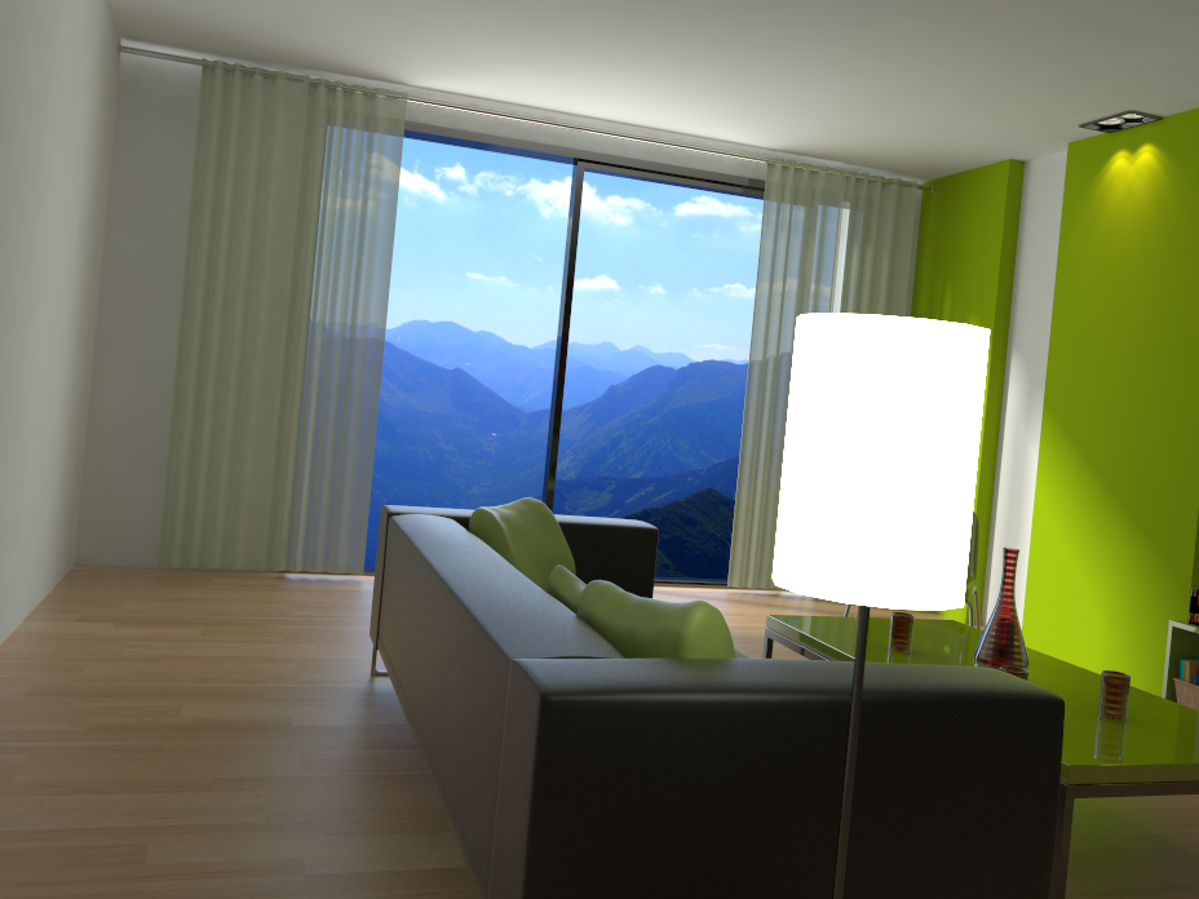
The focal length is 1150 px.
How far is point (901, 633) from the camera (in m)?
3.774
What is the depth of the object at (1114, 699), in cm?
316.0
